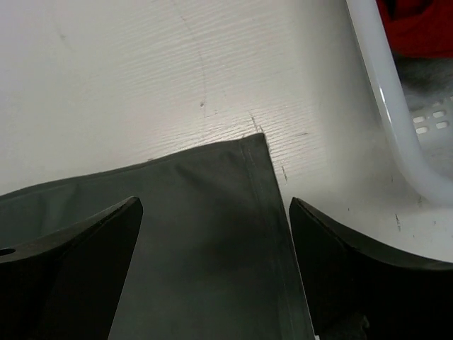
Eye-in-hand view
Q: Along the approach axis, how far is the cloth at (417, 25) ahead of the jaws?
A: 8.0 centimeters
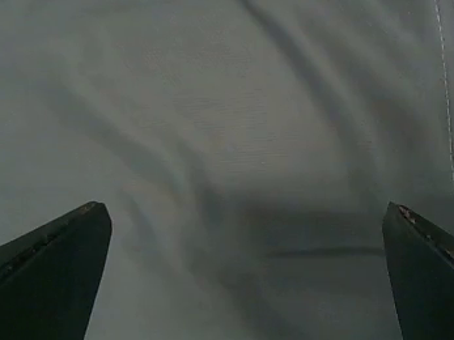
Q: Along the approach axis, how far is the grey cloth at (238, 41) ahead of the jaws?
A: 8.1 centimeters
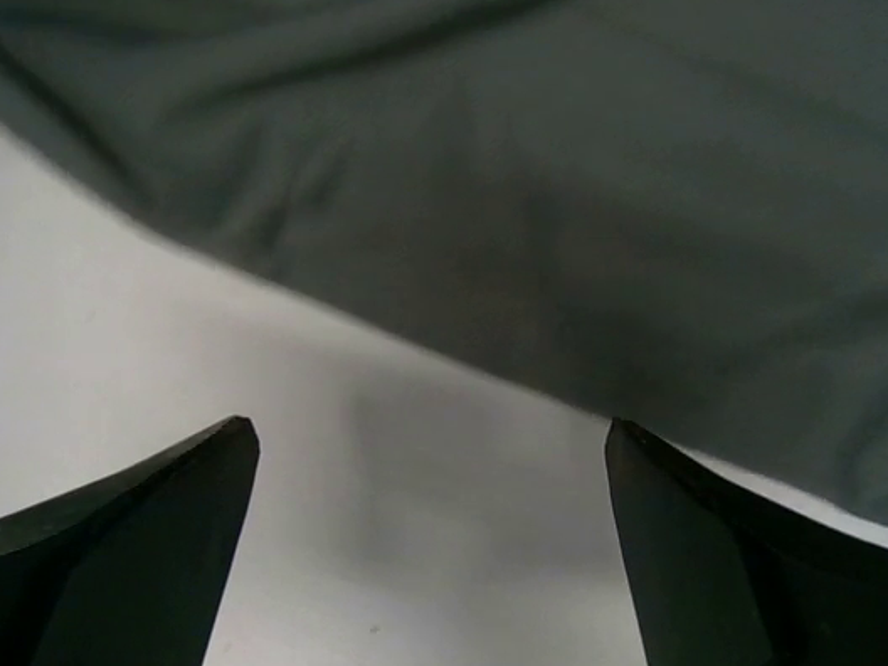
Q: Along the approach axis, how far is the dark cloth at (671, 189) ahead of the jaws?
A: 5.8 centimeters
